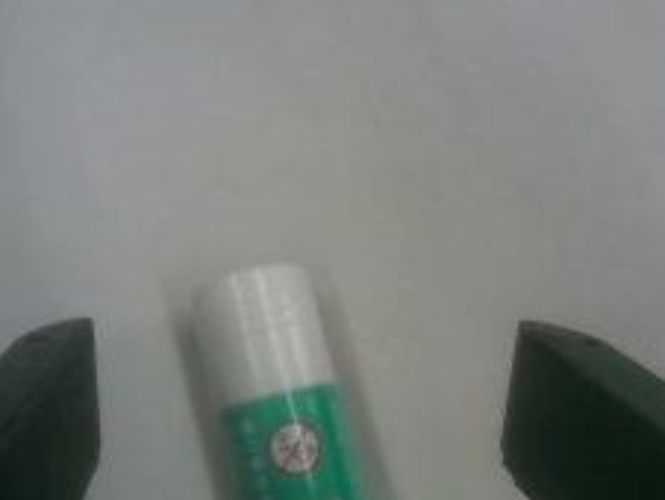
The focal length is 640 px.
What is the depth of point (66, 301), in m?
0.150
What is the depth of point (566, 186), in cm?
16.2
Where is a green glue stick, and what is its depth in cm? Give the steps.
Location: (260, 325)
Edge pixels: (240, 489), (351, 461)
Size in pixels = √((351 − 240)² + (489 − 461)²) = 114 px
Actual size ≈ 2.2 cm
Distance = focal length × actual size / size in pixels = 640 × 2.2 / 114 = 12.4 cm
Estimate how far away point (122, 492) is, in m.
0.142
